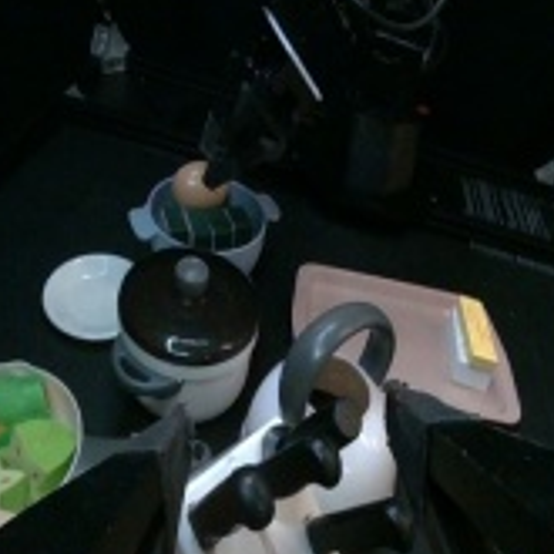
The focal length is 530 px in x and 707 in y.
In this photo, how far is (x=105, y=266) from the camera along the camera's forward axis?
23.81 inches

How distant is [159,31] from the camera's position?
96.3cm

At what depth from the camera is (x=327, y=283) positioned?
66.1 centimetres

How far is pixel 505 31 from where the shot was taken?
0.859 meters

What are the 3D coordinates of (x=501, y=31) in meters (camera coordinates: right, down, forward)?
(0.359, -0.293, 0.860)

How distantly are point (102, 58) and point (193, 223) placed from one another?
1.489 ft

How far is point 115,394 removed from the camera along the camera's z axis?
49.6cm

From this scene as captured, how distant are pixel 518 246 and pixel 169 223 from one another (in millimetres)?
519

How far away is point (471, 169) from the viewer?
0.914 m

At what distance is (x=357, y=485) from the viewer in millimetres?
330

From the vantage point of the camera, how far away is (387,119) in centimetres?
72.4

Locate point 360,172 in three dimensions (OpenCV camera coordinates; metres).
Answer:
(0.118, -0.109, 0.752)

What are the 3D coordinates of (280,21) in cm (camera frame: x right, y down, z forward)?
(0.3, -16.9, 48.2)

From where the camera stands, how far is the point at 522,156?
93.9 cm
